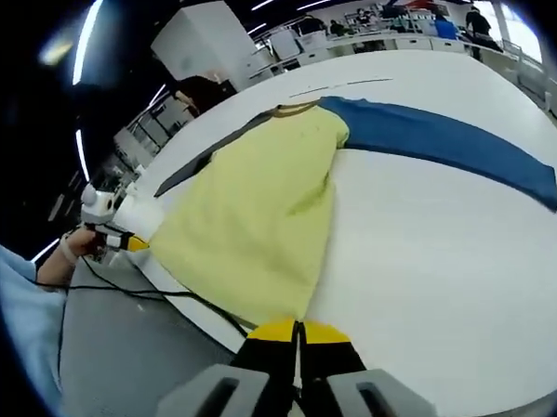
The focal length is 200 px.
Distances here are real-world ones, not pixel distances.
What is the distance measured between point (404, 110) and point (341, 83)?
0.267 metres

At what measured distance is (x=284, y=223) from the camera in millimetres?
193

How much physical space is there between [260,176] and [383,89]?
314mm

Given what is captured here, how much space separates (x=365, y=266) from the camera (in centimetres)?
13.1

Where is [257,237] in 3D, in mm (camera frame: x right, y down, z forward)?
(-22, 29, 198)

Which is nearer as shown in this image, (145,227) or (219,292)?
(219,292)

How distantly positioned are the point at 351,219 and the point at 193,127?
4.052 feet

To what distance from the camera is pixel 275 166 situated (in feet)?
0.866

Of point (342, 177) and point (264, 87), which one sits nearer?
point (342, 177)

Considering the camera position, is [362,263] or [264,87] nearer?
[362,263]

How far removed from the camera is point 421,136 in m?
0.180

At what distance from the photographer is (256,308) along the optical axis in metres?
0.144

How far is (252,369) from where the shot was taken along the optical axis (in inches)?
2.23

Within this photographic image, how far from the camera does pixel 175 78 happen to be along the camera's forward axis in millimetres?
2401

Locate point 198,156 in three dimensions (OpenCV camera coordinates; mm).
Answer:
(-241, -159, 543)

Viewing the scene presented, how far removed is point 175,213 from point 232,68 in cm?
273.4

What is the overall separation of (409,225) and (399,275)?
0.144 ft

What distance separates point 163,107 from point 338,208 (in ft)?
19.309

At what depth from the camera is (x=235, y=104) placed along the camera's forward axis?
0.865 m

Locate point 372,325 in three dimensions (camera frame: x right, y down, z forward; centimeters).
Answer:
(6.1, 7.7, 10.2)

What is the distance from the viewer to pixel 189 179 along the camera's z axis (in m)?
0.452

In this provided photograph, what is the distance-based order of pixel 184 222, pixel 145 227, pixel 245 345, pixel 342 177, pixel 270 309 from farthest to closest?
pixel 145 227 → pixel 184 222 → pixel 342 177 → pixel 270 309 → pixel 245 345

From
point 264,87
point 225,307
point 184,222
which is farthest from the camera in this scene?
point 264,87
